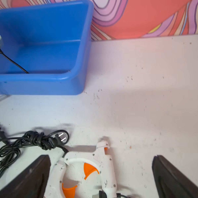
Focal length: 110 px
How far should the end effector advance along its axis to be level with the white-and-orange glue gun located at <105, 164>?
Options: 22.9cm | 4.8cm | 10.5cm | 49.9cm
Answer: 10.5cm
